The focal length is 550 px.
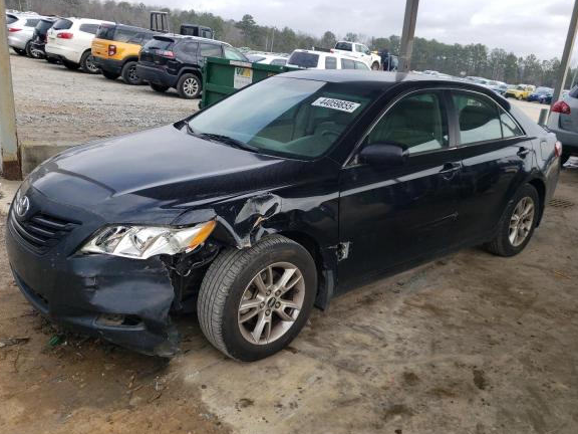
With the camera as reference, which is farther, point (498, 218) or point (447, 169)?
point (498, 218)

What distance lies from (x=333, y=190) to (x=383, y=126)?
0.68 m

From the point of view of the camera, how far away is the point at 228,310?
110 inches

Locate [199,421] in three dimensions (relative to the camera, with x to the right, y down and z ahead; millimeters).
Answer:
(-428, 973, 2585)

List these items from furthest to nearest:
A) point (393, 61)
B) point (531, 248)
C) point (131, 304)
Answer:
point (393, 61), point (531, 248), point (131, 304)

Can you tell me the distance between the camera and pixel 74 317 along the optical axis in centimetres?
266

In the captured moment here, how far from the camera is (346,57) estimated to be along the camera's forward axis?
17.0m

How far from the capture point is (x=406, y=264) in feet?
12.7

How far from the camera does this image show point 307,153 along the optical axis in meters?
3.33

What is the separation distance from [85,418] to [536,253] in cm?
444

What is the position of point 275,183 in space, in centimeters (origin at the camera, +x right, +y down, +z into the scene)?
(-7, -18, 300)

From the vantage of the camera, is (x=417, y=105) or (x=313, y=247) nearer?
(x=313, y=247)

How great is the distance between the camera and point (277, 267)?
3.02m

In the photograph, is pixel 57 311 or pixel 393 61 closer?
pixel 57 311

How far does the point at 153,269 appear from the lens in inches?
103

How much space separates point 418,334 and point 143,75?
13415 millimetres

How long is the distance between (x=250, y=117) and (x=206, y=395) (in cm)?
195

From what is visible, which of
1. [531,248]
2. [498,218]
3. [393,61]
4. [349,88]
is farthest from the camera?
[393,61]

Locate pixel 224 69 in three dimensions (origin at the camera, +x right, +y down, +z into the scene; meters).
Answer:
(-1.02, -2.30, 8.55)

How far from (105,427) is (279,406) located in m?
0.83

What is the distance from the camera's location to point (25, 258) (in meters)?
2.79

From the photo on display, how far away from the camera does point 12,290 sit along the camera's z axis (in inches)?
143

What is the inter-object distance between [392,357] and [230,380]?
1.01 m
